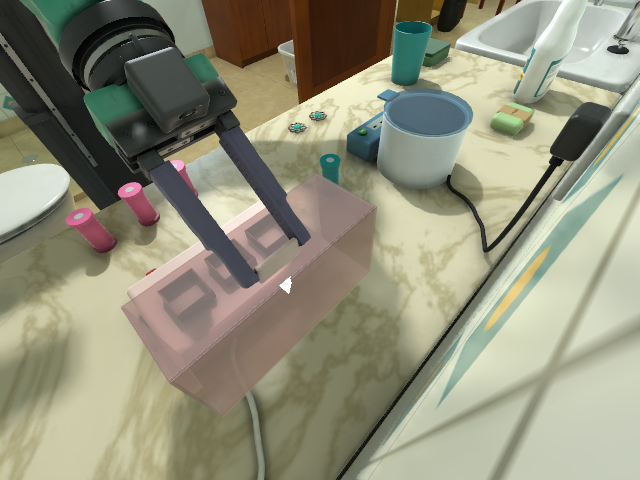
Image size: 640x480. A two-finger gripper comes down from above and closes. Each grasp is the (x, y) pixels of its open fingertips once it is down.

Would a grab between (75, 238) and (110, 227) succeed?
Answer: Yes

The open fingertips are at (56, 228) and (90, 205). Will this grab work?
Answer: No

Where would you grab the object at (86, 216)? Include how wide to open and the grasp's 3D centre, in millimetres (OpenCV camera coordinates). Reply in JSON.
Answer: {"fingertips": [[74, 242], [110, 220]], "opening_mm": 52, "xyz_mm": [-318, -12, 428]}

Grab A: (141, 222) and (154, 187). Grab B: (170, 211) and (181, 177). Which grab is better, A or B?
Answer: A

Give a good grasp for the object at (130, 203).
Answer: [[122, 213], [157, 196]]

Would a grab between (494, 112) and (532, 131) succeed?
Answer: Yes

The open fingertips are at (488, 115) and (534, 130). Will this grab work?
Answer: Yes

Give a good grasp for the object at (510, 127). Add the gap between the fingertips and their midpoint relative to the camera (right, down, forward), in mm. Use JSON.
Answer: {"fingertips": [[491, 116], [530, 129]], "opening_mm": 76, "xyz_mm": [376, -232, 604]}

